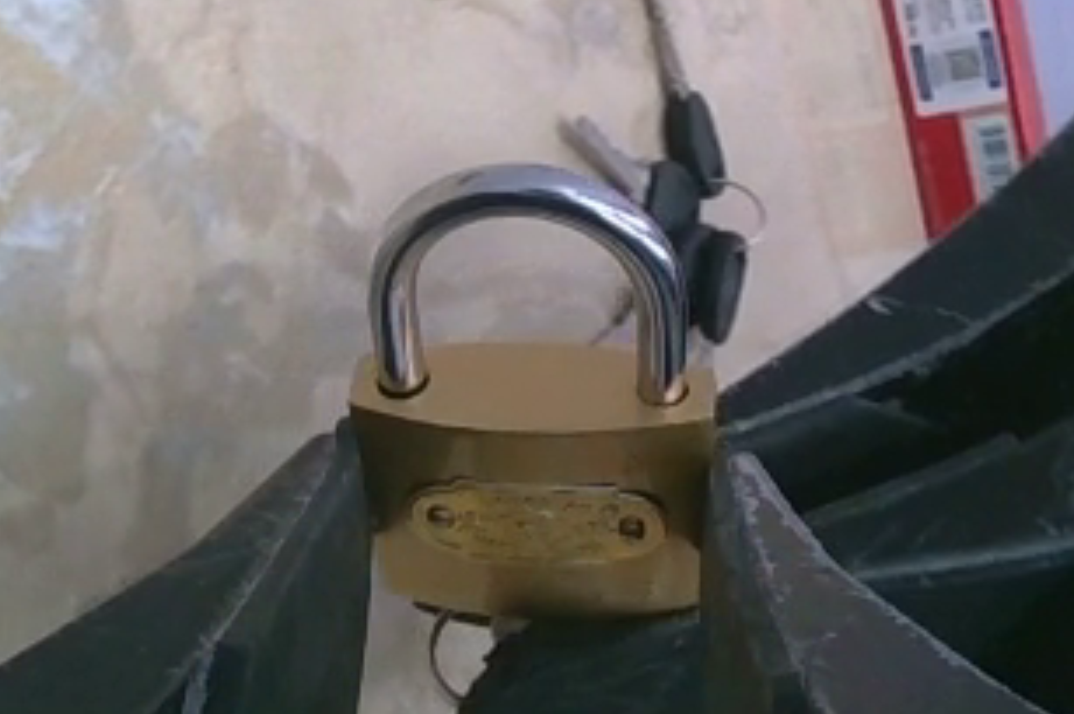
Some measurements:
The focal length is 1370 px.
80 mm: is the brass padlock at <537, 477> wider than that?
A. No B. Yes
A.
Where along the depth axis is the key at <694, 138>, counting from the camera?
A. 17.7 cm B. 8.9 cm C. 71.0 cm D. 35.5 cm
D.
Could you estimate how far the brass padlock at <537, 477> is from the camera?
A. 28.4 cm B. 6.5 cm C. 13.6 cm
C.
